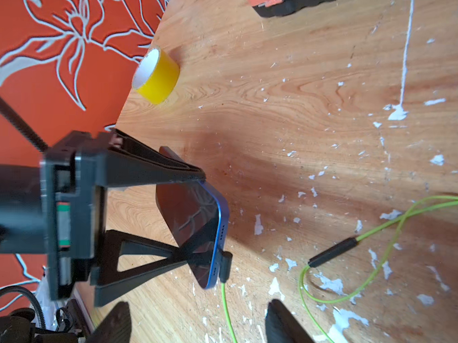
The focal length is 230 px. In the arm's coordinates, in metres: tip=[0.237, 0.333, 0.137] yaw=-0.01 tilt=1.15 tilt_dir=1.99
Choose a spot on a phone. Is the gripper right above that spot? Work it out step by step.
Phone: pixel (190, 223)
Going straight down, the gripper lands at: (309, 318)
Gap right in the picture ≈ -0.060 m
Gap up in the picture ≈ 0.064 m
Picture right, in the arm's axes = (cos(yaw), sin(yaw)) = (cos(-0.01), sin(-0.01)) = (1.000, -0.010)
Picture up, in the arm's axes = (-sin(yaw), cos(yaw)) = (0.010, 1.000)
Move = gap right * picture right + gap up * picture up = -0.060 * (1.000, -0.010) + 0.064 * (0.010, 1.000) = (-0.059, 0.065) m
New position = tip + move = (0.237, 0.333) + (-0.059, 0.065) = (0.178, 0.398) m
Length of the move = sqrt((-0.059)^2 + 0.065^2) = 0.088 m
Lined up (within 0.02 m)? 0.088 >= 0.02, so no
